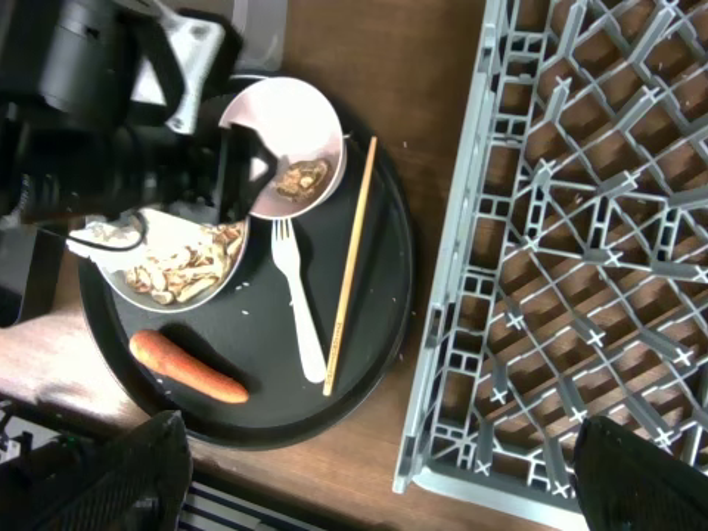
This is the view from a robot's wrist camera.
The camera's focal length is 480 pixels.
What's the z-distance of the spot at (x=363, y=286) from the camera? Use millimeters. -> 443
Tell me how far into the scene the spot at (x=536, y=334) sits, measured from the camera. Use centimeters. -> 39.6
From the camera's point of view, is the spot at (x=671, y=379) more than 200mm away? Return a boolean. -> true
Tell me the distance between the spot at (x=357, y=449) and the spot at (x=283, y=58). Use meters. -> 0.381
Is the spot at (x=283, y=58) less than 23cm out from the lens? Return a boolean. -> false
